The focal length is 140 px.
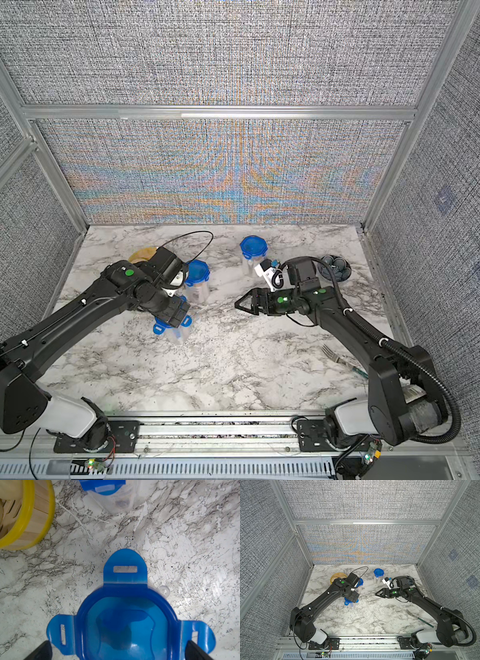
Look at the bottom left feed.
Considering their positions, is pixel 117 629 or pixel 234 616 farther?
pixel 234 616

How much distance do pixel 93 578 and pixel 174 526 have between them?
0.160 meters

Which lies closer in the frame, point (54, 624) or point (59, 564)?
point (54, 624)

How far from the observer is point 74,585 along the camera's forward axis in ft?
0.828

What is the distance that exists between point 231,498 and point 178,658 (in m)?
0.236

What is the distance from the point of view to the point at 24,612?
269 millimetres

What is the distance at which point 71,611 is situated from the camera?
26.1cm

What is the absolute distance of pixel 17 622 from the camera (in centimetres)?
27.3

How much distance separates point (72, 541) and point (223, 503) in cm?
24.8

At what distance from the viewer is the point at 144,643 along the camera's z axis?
0.099m

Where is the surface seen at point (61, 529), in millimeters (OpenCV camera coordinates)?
(-105, -67, 240)

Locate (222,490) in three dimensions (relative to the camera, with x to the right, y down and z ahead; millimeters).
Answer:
(154, -113, 213)

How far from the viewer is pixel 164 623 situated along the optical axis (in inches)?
3.78

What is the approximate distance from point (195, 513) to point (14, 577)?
0.339m

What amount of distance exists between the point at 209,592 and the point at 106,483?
23.1cm

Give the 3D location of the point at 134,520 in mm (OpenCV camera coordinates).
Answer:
(24, -76, 228)

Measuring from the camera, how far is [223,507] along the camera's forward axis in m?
0.217

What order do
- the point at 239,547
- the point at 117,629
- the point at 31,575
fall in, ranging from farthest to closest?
the point at 31,575 > the point at 239,547 > the point at 117,629

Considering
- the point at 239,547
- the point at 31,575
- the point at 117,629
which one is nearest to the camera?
the point at 117,629

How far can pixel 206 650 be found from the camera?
98 mm

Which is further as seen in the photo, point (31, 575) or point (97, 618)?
point (31, 575)

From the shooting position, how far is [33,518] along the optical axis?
19.8 cm

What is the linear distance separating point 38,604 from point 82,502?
20.0 cm
